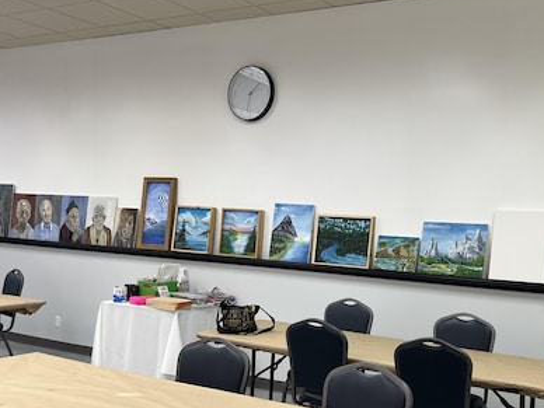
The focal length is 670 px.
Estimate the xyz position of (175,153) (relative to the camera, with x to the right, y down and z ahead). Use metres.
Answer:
(-0.92, -0.48, 6.66)

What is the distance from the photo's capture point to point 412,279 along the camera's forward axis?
4969mm

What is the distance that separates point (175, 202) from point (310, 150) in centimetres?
156

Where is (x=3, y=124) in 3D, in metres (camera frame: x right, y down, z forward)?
(-3.12, -0.92, 8.24)

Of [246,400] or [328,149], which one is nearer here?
[246,400]

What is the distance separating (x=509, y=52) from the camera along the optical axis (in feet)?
15.7

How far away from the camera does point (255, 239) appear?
19.5 ft

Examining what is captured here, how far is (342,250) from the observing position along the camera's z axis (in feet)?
17.7

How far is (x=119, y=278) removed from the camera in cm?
680

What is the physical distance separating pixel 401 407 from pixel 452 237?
259 centimetres

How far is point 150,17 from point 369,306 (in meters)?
3.36

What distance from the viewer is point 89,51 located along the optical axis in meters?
7.43

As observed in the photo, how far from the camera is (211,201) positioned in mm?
6345

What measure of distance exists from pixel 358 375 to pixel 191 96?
4.40m

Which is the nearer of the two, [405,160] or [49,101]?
[405,160]

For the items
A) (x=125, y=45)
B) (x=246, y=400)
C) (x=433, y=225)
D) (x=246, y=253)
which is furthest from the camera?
(x=125, y=45)

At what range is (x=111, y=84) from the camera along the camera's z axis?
7216 mm

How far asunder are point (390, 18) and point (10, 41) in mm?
4545

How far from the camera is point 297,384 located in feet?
12.5

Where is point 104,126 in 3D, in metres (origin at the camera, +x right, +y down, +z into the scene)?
(-1.74, -0.79, 7.24)

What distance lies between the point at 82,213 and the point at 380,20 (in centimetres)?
379

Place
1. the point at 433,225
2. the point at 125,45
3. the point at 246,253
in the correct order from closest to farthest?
the point at 433,225
the point at 246,253
the point at 125,45

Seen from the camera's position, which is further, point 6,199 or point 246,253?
point 6,199
